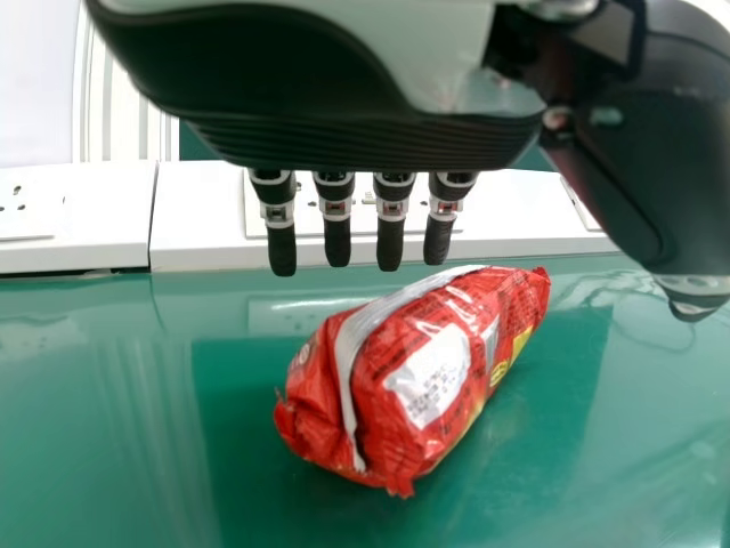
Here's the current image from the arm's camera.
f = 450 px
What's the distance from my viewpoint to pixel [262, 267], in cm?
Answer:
37
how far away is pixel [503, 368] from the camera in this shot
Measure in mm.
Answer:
183
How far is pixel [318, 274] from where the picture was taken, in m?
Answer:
0.37
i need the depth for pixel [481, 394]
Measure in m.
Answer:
0.15
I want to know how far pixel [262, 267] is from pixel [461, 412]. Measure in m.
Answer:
0.28
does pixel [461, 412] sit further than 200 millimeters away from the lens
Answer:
no
